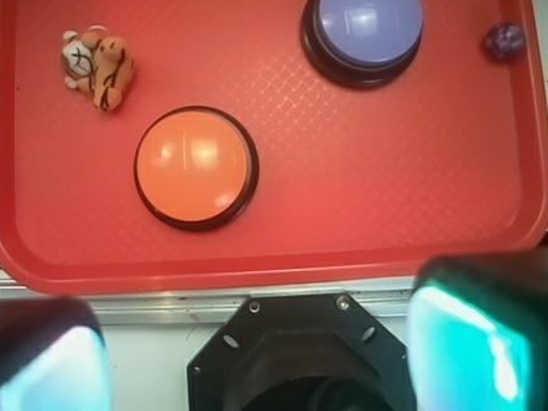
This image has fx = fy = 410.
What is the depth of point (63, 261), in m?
0.312
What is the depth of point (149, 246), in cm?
31.3
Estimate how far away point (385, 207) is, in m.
0.317
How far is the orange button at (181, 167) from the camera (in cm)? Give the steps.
True span ~ 8.2 cm
Edge pixels: (135, 167), (256, 167)
Apparent span = 256 - 135 = 121 px
Depth = focal length * true span / apparent span = 410 * 8.2 / 121 = 27.8 cm
